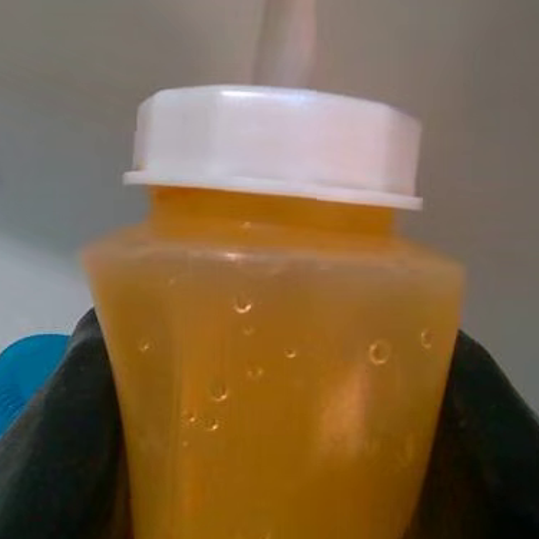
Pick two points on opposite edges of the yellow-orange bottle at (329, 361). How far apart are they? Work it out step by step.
True size ≈ 3.6 cm
Opposite edges: (112, 361), (447, 361)
Size in pixels = 447 - 112 = 335 px
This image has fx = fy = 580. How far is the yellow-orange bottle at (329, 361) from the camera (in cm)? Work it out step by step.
Depth = focal length * true size / size in pixels = 580 * 3.6 / 335 = 6.2 cm
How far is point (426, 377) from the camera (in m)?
0.062
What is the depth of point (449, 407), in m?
0.063
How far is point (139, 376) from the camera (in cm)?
6.1
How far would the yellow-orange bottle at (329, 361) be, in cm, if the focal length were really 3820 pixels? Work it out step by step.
Depth = focal length * true size / size in pixels = 3820 * 3.6 / 335 = 41.1 cm
